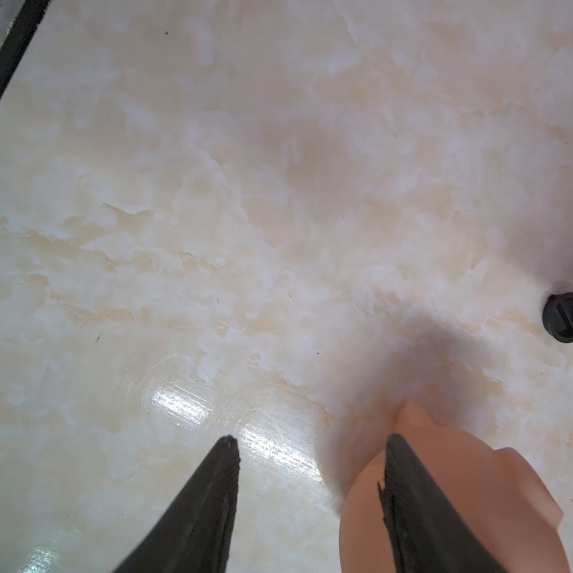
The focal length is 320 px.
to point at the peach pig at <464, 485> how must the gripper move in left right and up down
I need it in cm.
right 8cm, down 7cm

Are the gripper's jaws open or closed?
Open

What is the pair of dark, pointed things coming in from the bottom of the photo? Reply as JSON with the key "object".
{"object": "gripper fingers"}

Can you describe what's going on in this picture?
A dark two-fingered gripper is held above a shiny, cream-coloured floor with a marbled tan pattern. A smooth, peach-coloured object with ear-like points sits at the lower right, partly out of view. A small black round item is at the right edge.

